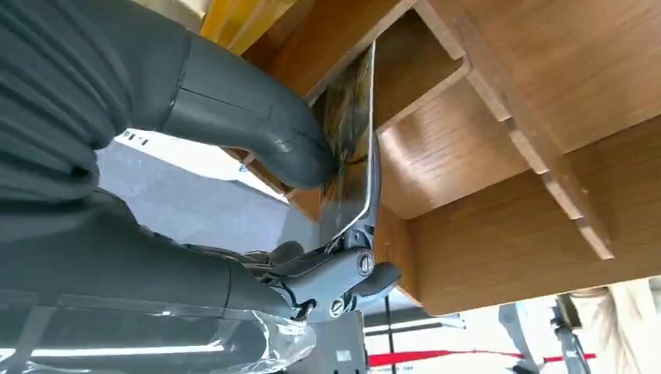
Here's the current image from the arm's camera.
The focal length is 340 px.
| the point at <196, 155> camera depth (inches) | 9.0 |
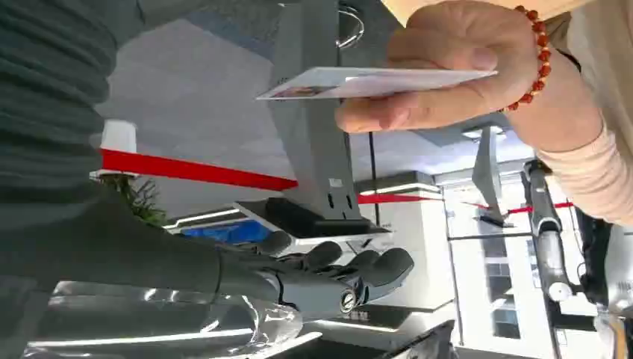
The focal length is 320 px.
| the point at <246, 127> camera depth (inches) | 110.1 |
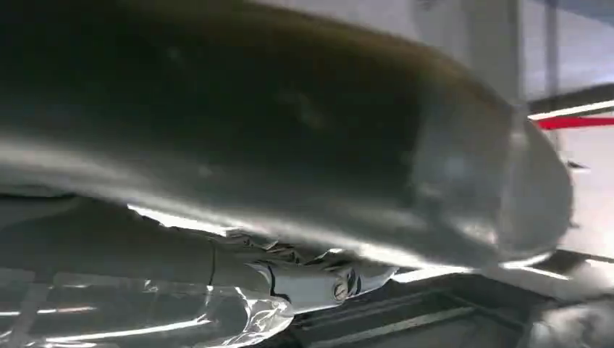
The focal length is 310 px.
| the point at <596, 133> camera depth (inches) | 142.9 |
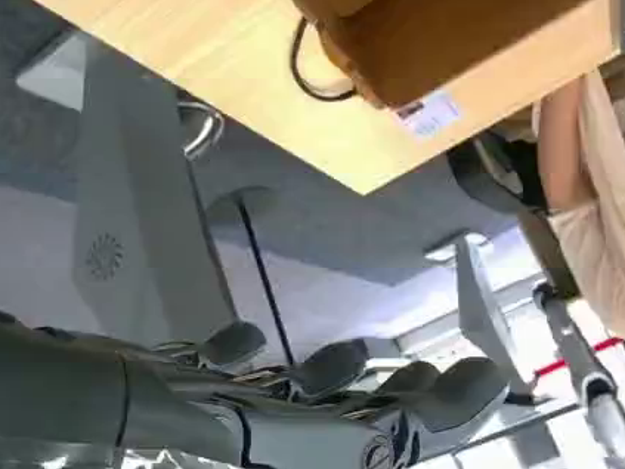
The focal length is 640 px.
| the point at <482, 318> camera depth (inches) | 136.6 |
